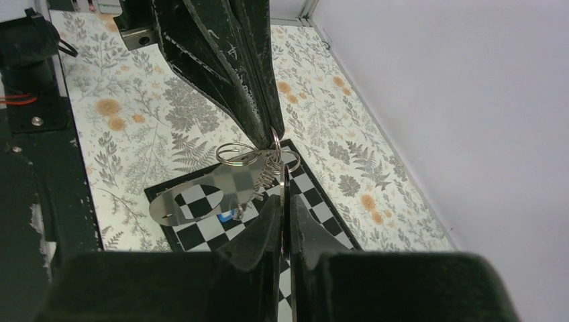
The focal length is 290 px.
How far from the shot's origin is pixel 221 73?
0.492ft

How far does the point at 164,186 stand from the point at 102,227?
0.348 ft

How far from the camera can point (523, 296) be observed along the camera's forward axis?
643mm

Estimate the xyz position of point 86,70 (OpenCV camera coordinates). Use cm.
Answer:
(-38.7, -18.2, 55.3)

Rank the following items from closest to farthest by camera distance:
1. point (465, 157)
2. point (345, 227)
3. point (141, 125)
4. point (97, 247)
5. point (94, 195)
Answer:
point (97, 247)
point (94, 195)
point (141, 125)
point (345, 227)
point (465, 157)

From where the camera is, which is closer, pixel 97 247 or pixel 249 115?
pixel 249 115

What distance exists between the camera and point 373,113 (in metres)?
0.868

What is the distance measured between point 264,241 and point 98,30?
28.47 inches

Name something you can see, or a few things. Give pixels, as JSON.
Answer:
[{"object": "flat silvery tag", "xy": [229, 183]}, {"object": "blue carabiner", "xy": [229, 215]}, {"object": "toothed key", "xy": [267, 173]}]

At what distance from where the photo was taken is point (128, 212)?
460 mm

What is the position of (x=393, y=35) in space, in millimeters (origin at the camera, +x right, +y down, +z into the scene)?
(283, -342, 767)

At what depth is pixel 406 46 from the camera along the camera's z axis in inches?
29.23

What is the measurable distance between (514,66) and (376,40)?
13.87 inches

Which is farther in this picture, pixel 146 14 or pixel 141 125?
pixel 141 125

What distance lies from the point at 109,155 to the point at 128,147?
34 millimetres

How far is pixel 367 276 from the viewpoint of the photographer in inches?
1.27

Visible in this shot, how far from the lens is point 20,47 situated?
39.7cm

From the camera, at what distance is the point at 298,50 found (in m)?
0.863
